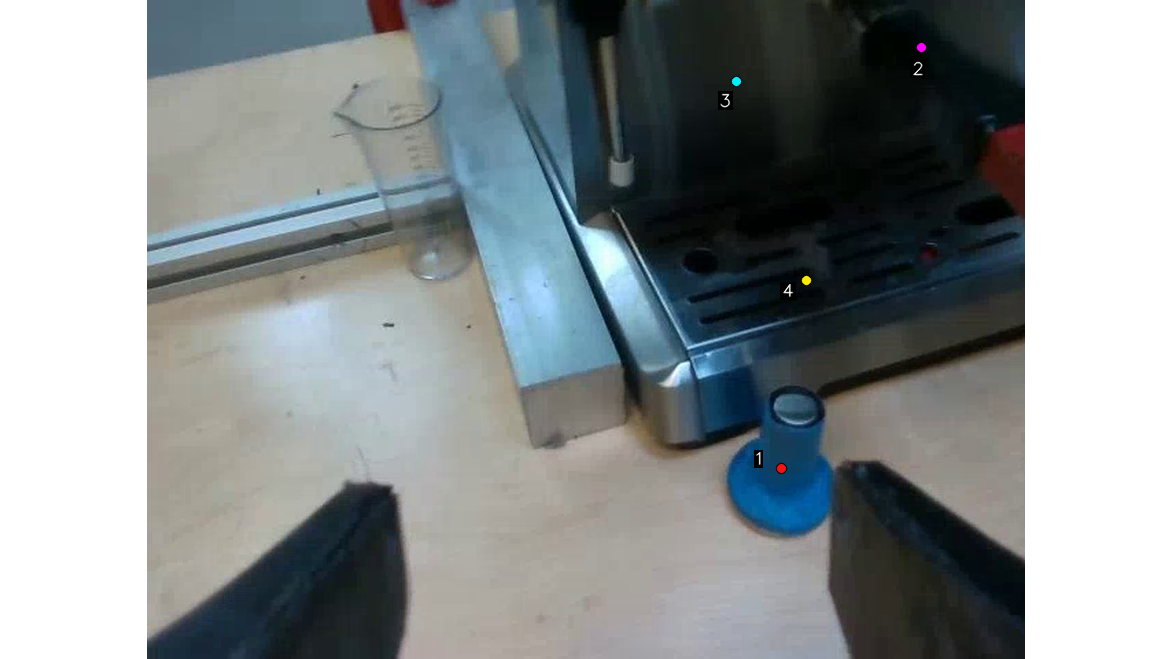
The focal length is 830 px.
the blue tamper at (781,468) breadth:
4.6 cm.
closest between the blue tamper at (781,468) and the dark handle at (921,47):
The dark handle.
